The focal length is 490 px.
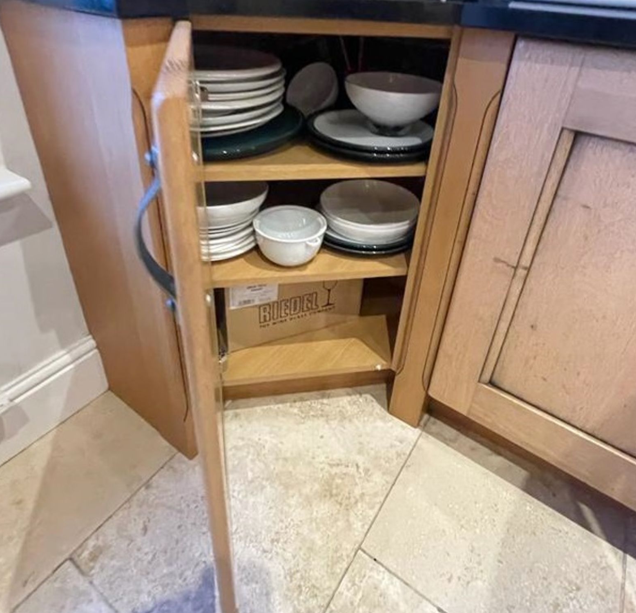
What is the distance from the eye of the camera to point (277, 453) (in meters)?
1.12

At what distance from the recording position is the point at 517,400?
95 cm

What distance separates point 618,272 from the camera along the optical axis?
0.72m

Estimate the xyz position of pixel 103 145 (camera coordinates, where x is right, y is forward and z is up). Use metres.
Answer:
(-0.31, 0.70, 0.23)

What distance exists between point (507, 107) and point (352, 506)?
31.9 inches

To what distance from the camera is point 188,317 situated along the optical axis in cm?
42

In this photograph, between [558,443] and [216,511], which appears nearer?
[216,511]

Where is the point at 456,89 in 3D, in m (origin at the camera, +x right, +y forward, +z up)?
(0.22, 0.73, 0.34)

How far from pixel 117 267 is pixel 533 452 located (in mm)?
876

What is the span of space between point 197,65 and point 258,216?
0.30m

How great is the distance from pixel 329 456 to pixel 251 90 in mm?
780

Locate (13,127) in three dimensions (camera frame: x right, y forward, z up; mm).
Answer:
(-512, 825, 302)

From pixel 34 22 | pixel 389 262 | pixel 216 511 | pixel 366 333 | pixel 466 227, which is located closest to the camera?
pixel 216 511

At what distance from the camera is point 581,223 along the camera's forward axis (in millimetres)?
719

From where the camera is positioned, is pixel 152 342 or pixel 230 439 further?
pixel 230 439

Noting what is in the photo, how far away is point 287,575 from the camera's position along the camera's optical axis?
93cm

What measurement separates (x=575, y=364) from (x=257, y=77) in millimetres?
724

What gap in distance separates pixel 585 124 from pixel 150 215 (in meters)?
0.63

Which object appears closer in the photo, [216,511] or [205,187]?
[216,511]

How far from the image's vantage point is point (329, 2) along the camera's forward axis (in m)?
0.64

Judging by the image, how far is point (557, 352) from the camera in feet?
2.80

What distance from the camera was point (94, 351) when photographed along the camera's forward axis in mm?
1165

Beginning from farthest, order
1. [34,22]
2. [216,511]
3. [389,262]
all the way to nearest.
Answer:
[389,262] → [34,22] → [216,511]
